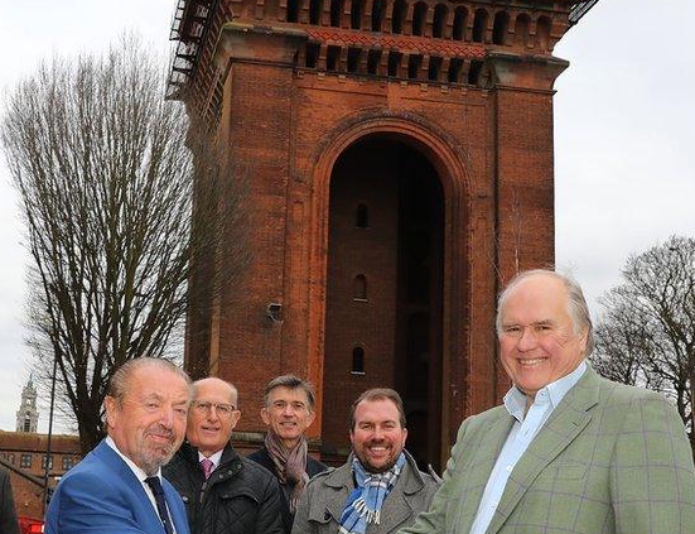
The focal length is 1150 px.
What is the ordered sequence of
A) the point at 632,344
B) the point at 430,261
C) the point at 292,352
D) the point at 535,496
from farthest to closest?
1. the point at 632,344
2. the point at 430,261
3. the point at 292,352
4. the point at 535,496

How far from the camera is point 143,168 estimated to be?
25.0 metres

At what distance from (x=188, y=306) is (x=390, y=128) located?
34.3ft

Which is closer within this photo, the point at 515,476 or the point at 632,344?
the point at 515,476

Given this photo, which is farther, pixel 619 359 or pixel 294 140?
pixel 619 359

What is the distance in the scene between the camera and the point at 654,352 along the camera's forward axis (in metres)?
47.2

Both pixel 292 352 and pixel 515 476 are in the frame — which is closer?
pixel 515 476

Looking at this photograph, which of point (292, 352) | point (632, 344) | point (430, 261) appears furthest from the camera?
point (632, 344)

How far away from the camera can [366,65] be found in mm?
33550

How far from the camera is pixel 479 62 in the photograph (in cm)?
3421

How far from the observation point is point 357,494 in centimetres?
533

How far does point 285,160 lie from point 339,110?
2437mm

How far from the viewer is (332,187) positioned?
37118mm

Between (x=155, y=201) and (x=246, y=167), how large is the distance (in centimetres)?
634

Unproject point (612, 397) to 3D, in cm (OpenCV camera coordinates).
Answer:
(77, 38, 338)

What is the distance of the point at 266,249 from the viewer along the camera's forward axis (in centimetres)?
3122

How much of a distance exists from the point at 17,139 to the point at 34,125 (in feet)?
1.70

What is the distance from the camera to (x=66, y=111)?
24.9 metres

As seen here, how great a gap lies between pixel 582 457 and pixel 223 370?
88.8 ft

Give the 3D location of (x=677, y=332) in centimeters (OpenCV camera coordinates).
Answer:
(1334, 265, 4684)

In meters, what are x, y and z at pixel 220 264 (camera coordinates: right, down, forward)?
(-3.02, -0.06, 27.18)

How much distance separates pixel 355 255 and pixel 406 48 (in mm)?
7103

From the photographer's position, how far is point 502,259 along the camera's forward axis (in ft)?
107
